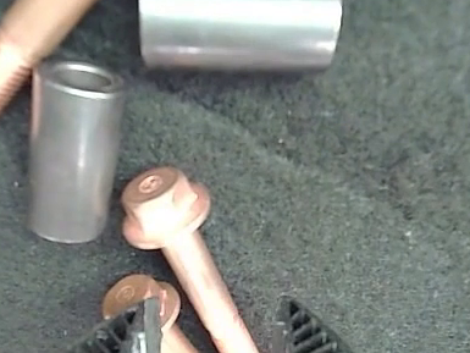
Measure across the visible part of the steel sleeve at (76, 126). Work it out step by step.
Real span ≈ 4.0 cm
Edges: (69, 243), (80, 62)
Apparent span = √((80 - 69)² + (243 - 62)²) = 181 px
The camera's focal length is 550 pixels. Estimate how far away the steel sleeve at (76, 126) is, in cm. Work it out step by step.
Depth = focal length × real span / apparent span = 550 × 4.0 / 181 = 12.2 cm
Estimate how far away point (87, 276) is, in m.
0.146
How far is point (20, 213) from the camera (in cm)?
13.8
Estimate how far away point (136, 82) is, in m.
0.119
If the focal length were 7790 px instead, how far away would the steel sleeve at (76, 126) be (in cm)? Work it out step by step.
Depth = focal length × real span / apparent span = 7790 × 4.0 / 181 = 172.2 cm
